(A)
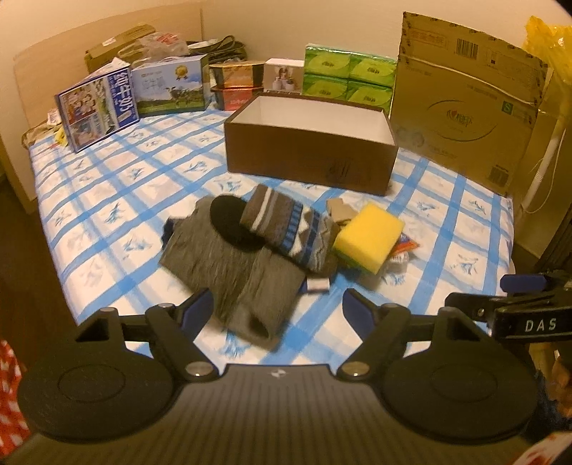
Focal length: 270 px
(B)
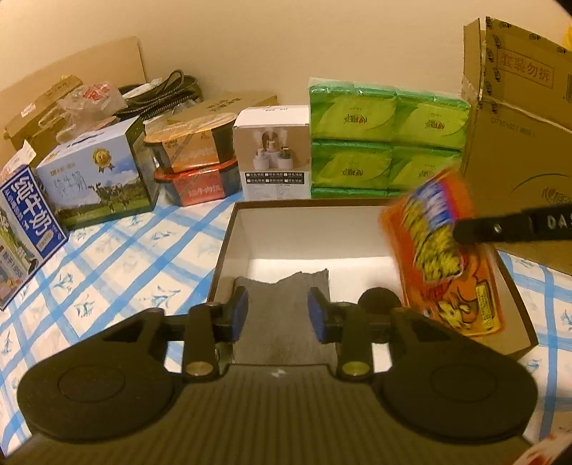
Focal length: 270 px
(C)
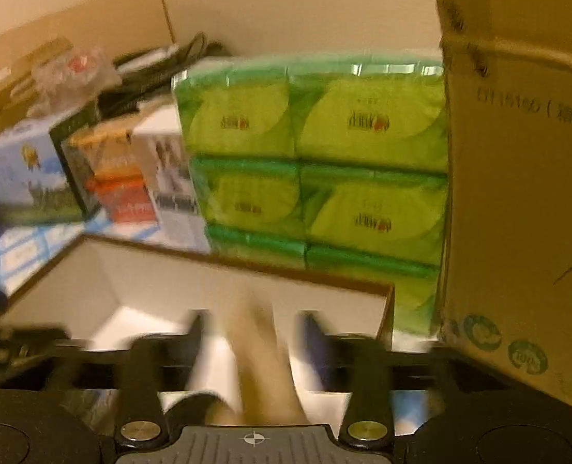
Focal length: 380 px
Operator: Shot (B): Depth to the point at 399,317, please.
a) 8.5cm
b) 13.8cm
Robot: a) 8.5cm
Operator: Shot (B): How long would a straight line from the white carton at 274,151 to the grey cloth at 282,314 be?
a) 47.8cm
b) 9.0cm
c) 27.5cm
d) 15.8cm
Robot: c) 27.5cm
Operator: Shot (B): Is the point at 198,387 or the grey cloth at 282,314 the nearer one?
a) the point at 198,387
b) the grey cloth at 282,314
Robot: a) the point at 198,387
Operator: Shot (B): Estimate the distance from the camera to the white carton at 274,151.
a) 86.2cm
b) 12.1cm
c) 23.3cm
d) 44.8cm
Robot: d) 44.8cm
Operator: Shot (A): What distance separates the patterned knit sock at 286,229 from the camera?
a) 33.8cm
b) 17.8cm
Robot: a) 33.8cm
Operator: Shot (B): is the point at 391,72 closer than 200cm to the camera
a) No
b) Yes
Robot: b) Yes
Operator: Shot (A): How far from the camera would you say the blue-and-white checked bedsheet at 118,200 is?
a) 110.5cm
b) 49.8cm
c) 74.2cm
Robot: b) 49.8cm
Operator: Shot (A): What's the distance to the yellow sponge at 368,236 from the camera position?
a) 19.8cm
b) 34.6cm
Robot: b) 34.6cm
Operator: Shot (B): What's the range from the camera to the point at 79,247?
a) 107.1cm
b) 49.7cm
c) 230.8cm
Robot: b) 49.7cm
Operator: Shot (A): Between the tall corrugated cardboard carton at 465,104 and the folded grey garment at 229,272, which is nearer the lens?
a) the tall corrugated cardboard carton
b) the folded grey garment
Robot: b) the folded grey garment
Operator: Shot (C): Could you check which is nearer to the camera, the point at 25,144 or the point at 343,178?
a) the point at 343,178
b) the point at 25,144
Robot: a) the point at 343,178
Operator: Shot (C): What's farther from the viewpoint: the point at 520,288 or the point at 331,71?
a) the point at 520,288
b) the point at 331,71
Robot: b) the point at 331,71
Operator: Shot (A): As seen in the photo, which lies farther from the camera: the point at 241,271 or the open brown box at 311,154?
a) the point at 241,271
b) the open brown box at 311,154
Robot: b) the open brown box at 311,154
